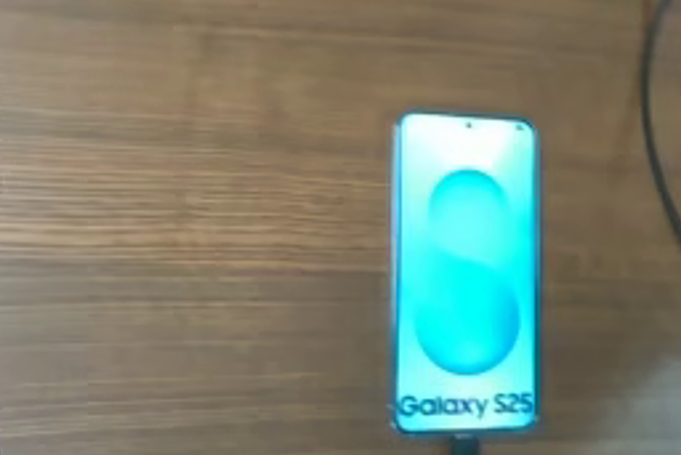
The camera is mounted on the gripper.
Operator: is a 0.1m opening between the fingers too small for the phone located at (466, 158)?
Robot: No.
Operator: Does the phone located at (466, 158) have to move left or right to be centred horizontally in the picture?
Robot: Left.
